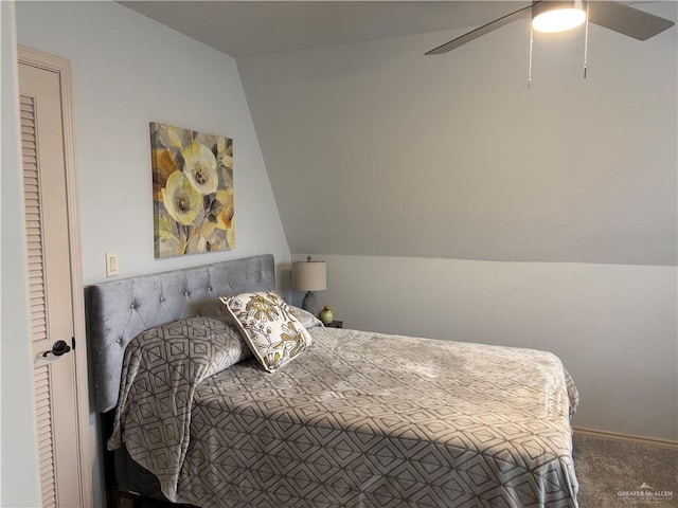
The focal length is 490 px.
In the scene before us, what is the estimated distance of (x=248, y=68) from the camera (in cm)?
325

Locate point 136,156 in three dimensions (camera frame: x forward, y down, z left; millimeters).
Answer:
(2504, -506, 1047)

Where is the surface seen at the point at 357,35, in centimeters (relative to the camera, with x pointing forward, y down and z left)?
(277, -125, -11)

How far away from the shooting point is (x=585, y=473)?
2814 mm

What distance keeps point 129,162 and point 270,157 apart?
4.35 ft

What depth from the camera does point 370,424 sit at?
1.89 metres

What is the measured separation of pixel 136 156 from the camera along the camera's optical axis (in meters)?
2.50

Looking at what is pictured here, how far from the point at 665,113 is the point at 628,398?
6.15ft

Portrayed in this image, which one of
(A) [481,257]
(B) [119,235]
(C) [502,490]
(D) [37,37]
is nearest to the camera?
(C) [502,490]

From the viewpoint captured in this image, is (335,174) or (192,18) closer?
(192,18)

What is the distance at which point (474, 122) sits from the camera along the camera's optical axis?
299 centimetres

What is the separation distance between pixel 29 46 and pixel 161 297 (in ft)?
4.15

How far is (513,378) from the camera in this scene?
238 cm

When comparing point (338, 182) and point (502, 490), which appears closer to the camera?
point (502, 490)

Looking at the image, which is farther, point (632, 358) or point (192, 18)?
point (632, 358)

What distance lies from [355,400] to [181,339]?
885 millimetres

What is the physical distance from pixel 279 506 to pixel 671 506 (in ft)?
6.69

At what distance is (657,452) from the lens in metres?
3.10

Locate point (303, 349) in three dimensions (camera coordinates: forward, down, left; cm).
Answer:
(274, 54, 20)

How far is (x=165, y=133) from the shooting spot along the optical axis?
8.70ft

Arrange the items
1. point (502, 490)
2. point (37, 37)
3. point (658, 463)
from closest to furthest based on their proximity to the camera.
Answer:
point (502, 490), point (37, 37), point (658, 463)

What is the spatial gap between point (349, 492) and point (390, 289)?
220cm

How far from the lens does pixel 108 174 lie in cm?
235
